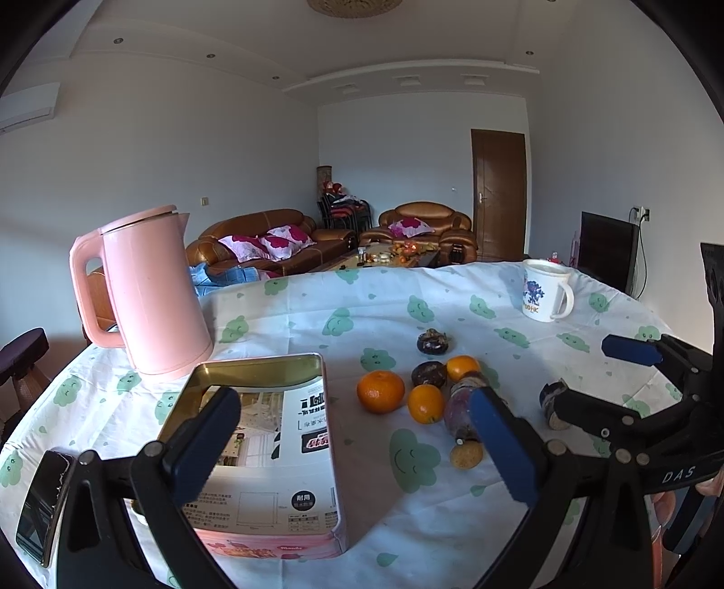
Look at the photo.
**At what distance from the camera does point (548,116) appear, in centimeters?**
Looking through the camera, point (548,116) is about 223.2 cm away.

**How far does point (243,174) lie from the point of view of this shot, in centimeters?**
Measured from the camera, point (243,174) is 292.9 cm away.

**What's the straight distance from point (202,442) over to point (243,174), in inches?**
Measured point to point, point (202,442) and point (243,174) are 140.8 in apart.

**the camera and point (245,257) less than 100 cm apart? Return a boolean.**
false

